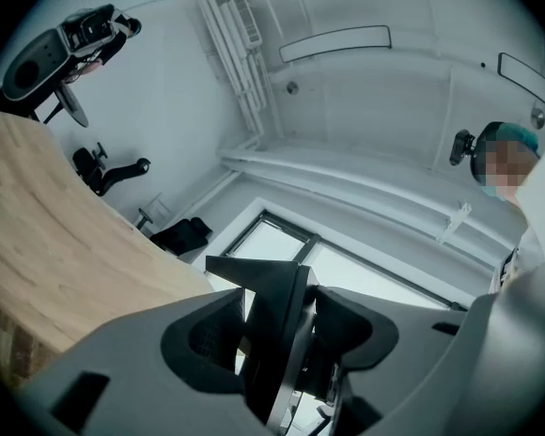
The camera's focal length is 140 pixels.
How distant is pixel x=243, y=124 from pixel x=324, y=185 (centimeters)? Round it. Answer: About 227 cm.
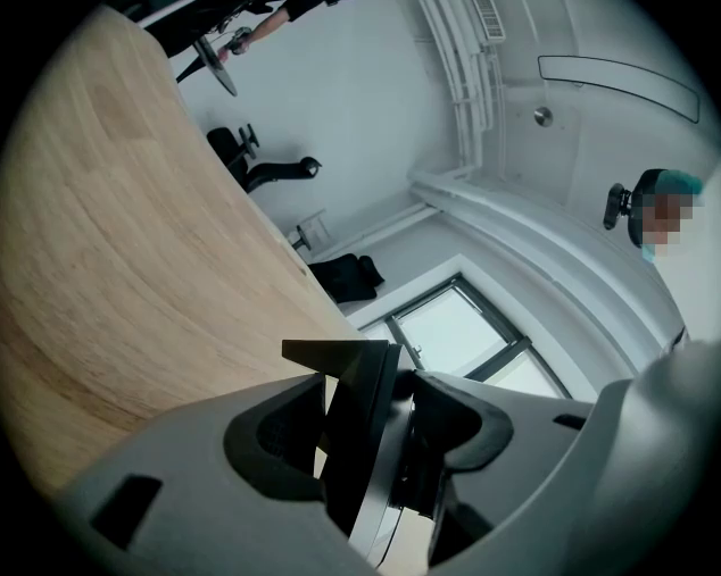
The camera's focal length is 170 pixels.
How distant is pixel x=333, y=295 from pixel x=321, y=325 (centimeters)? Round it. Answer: About 105 cm.
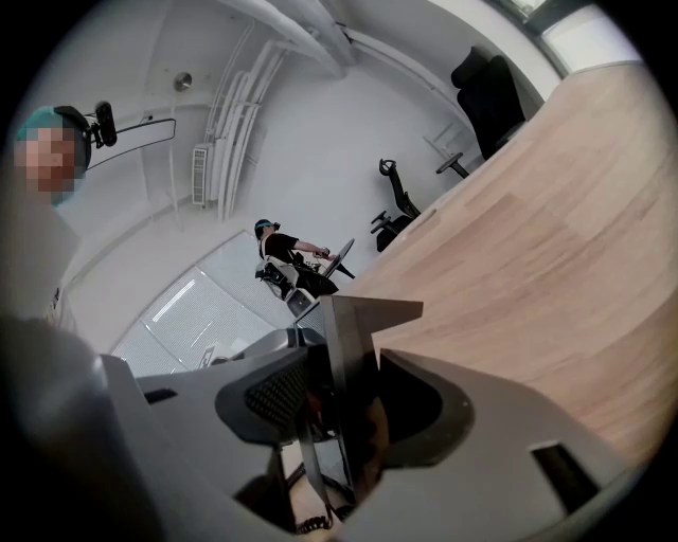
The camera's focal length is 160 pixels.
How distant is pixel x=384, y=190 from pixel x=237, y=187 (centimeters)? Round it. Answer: About 257 cm.
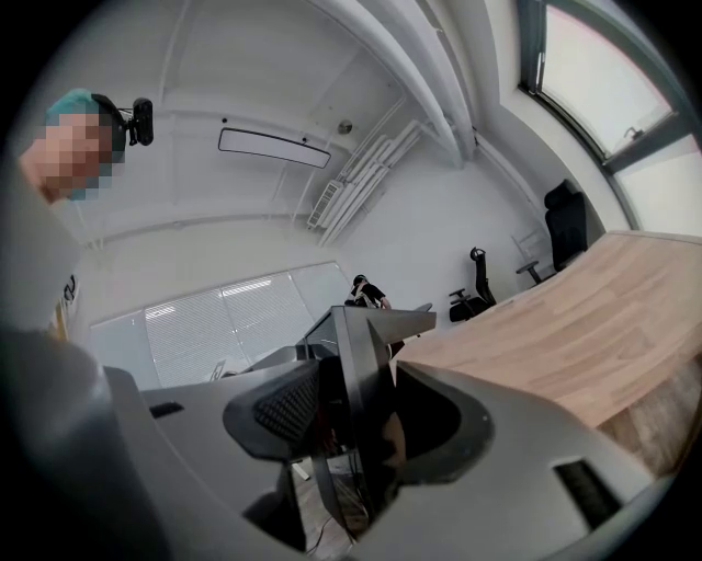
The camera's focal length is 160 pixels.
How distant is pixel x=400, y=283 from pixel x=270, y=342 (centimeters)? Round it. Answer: About 225 cm.
